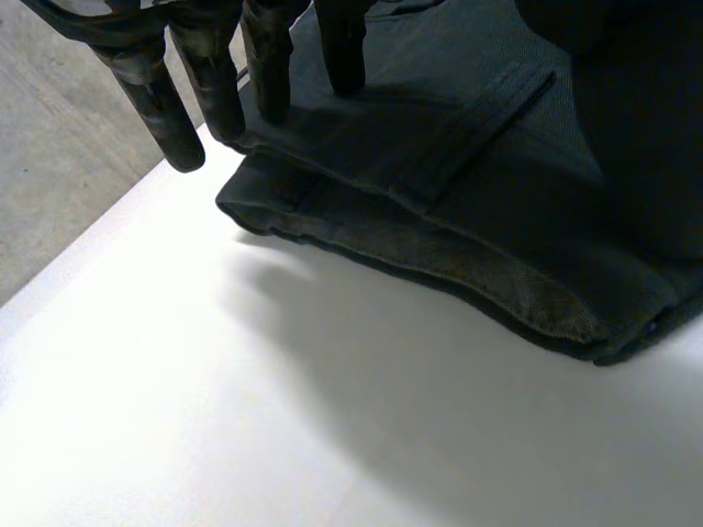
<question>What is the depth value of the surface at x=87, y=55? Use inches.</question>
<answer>19.6 inches</answer>
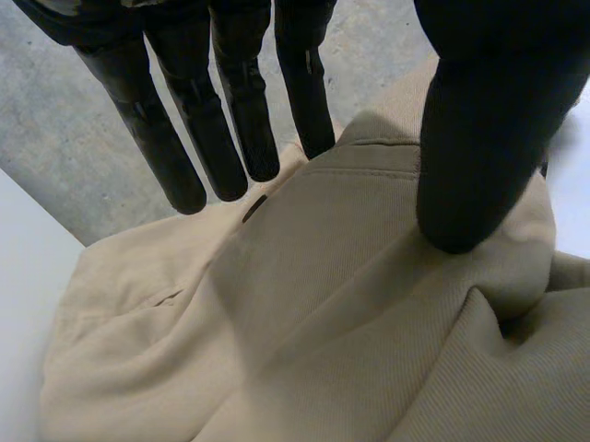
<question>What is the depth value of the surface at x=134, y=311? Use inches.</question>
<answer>9.2 inches</answer>
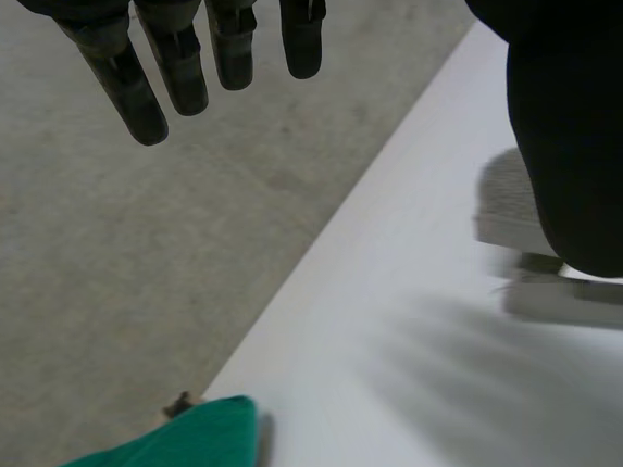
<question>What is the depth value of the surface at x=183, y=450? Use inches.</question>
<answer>13.9 inches</answer>
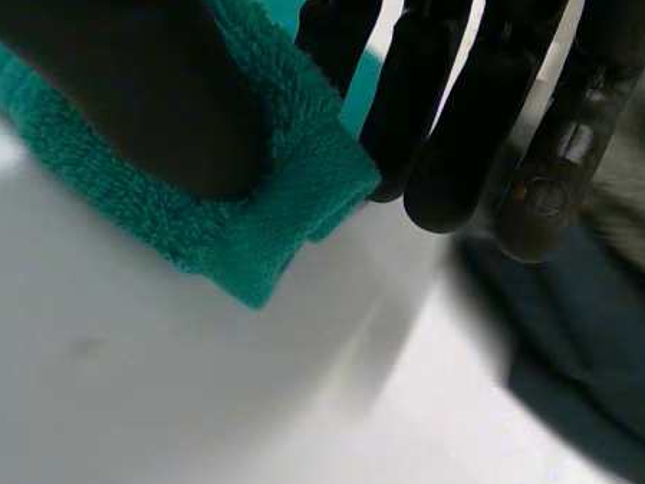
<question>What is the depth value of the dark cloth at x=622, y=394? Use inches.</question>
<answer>7.1 inches</answer>
